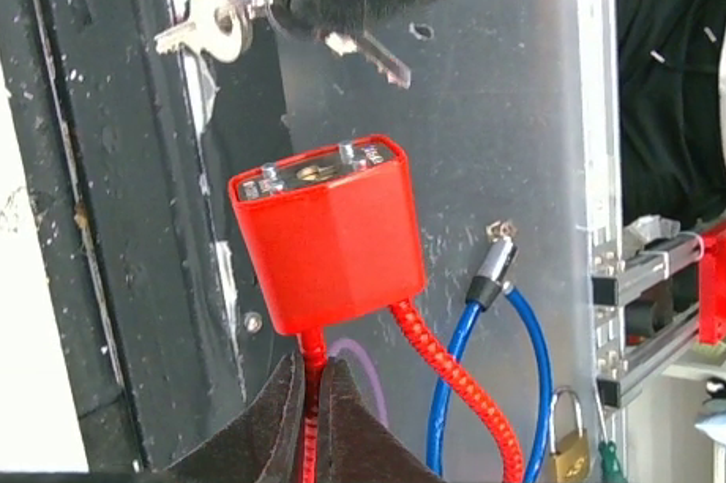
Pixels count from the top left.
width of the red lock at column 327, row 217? 32 millimeters
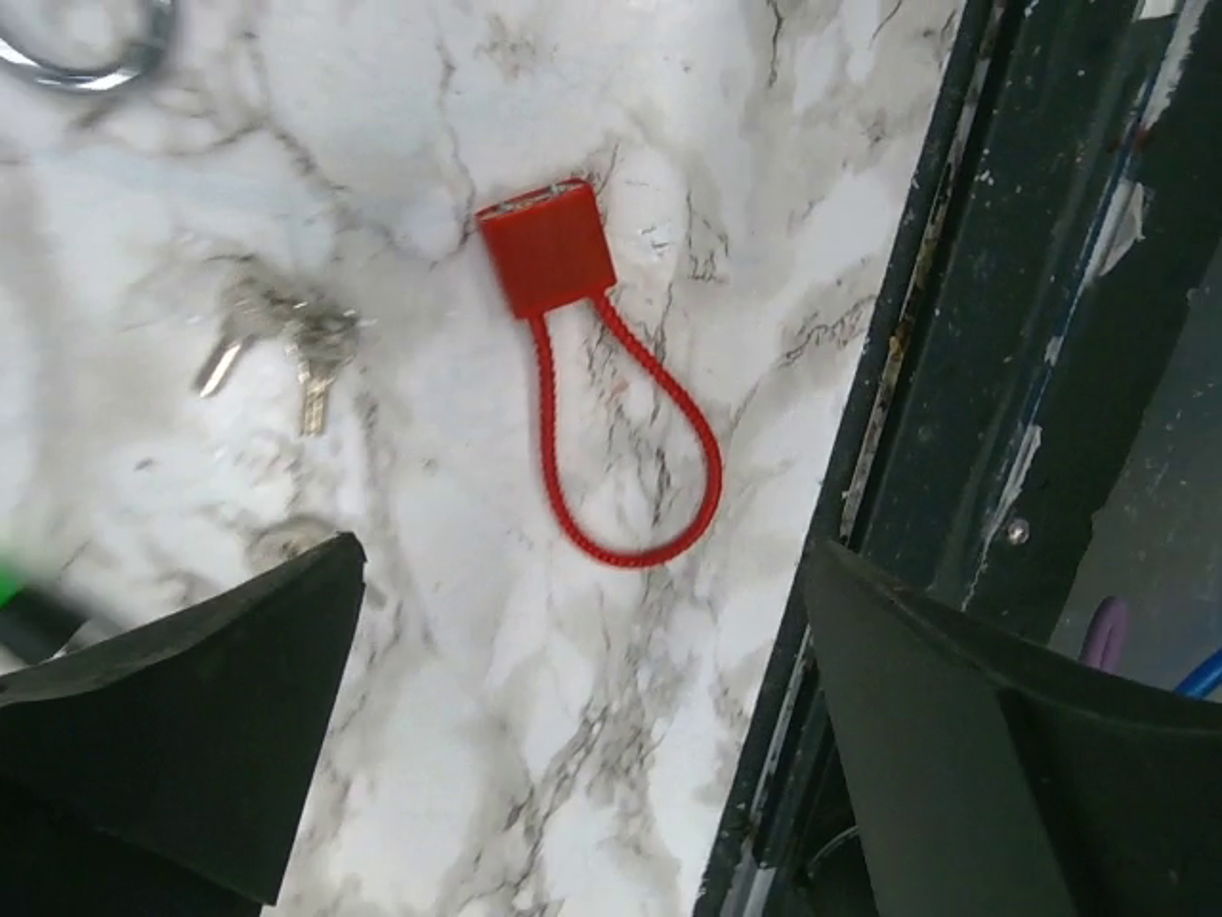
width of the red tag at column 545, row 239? 33 millimeters
